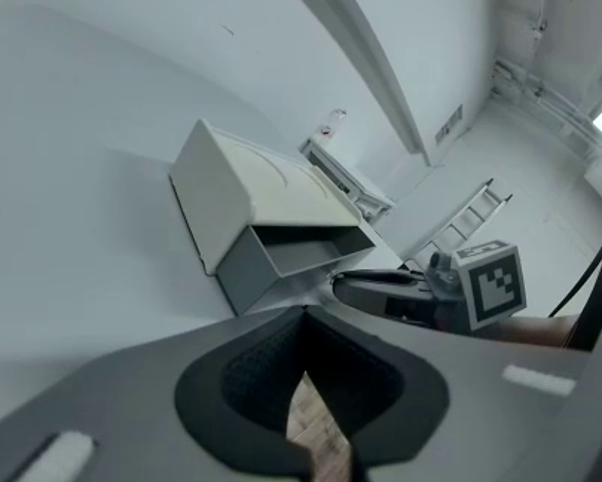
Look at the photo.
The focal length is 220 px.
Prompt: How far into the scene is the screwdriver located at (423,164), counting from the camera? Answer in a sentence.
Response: There isn't a screwdriver in this view.

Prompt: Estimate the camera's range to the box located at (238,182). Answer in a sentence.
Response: The photo places the box located at (238,182) at a depth of 15.8 centimetres.

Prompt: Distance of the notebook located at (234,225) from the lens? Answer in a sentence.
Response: I'd need a view that shows the notebook, and this one doesn't.

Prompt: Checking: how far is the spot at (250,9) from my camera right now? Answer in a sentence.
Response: The spot at (250,9) has a depth from the camera of 63.1 centimetres.

